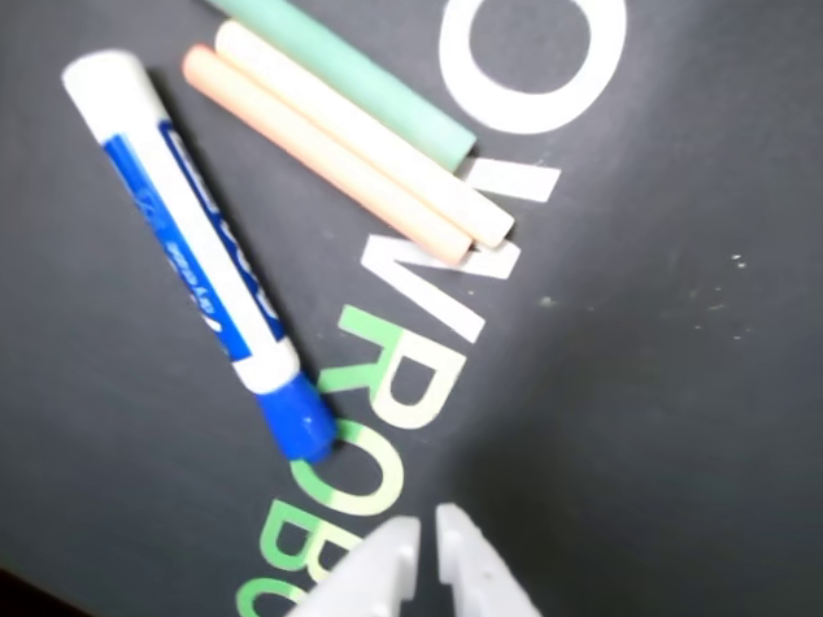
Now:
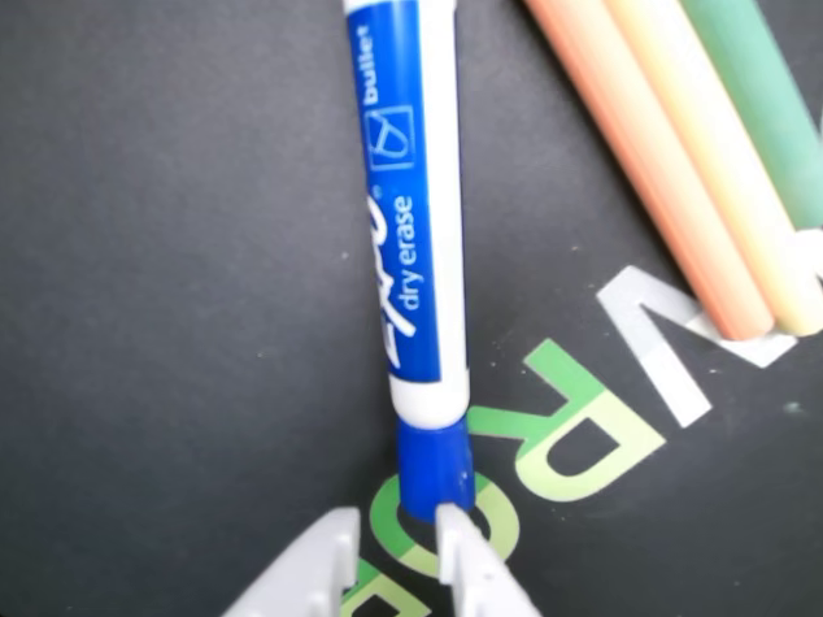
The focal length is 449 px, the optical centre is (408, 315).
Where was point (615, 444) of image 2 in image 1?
[433, 370]
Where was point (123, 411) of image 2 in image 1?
[111, 438]
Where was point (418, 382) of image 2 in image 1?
[240, 360]
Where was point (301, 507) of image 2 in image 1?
[247, 480]
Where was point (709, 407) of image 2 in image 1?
[483, 321]
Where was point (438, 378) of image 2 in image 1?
[250, 354]
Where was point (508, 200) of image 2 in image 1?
[271, 218]
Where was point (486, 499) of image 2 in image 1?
[365, 440]
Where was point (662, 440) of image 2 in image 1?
[464, 358]
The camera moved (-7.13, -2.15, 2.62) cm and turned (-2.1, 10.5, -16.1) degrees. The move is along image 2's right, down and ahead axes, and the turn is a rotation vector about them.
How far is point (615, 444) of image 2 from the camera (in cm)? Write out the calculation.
Match in image 1: (433, 370)
Lens distortion: small
With the camera's turn undone = (433, 370) rotated by (2.1, -10.5, 16.1) degrees = (337, 347)
Disparity in x = 337 − 615 = -278 px
Pixels from centre = 337 − 408 = -71 px
Depth = (focal length × move right − pixels from centre × move ahead) ÷ disparity = (449 × (-7.13) − (-71) × 2.62) ÷ (-278) = (-3201.37 − (-186.02)) ÷ (-278) = -3015.35 ÷ (-278) = 10.8 cm
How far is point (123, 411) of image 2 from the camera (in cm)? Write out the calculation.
Match in image 1: (111, 438)
Lens distortion: small
With the camera's turn undone = (111, 438) rotated by (2.1, -10.5, 16.1) degrees = (-47, 326)
Disparity in x = -47 − 123 = -170 px
Pixels from centre = -47 − 408 = -455 px
Depth = (focal length × move right − pixels from centre × move ahead) ÷ disparity = (449 × (-7.13) − (-455) × 2.62) ÷ (-170) = (-3201.37 − (-1192.1)) ÷ (-170) = -2009.27 ÷ (-170) = 11.8 cm
